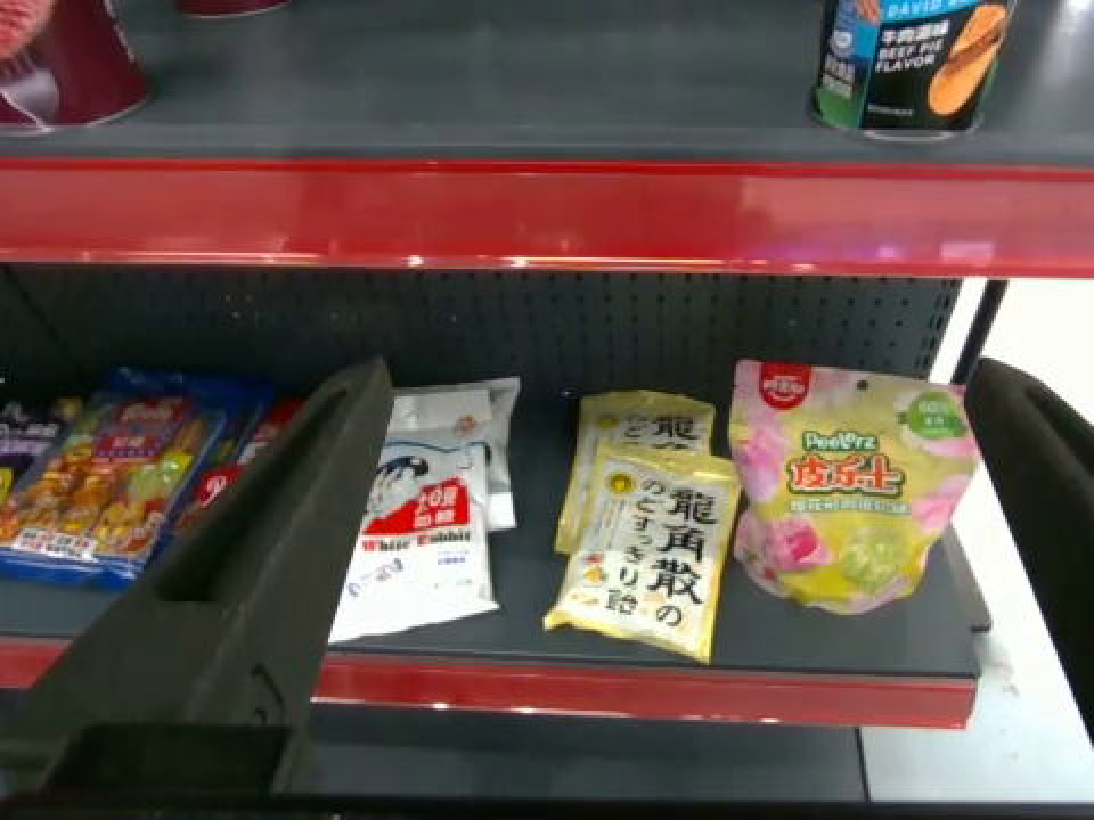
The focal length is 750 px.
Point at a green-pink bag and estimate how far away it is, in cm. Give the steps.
Pixel: (853, 493)
Edge pixels: (740, 479), (955, 505)
Apparent size = sqrt((955 - 740)**2 + (505 - 479)**2) = 217 px
Real size ~ 15.3 cm
Distance from the camera = focal length * real size / apparent size = 750 * 15.3 / 217 = 52.9 cm
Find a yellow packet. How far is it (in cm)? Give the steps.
Pixel: (655, 547)
Edge pixels: (582, 528), (725, 560)
Apparent size = sqrt((725 - 582)**2 + (560 - 528)**2) = 147 px
Real size ~ 12.2 cm
Distance from the camera = focal length * real size / apparent size = 750 * 12.2 / 147 = 62.2 cm
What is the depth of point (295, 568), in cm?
9.1
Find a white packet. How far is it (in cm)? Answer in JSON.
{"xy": [427, 536], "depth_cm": 62.3}
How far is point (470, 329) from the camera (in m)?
0.724
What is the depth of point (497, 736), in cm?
93.8
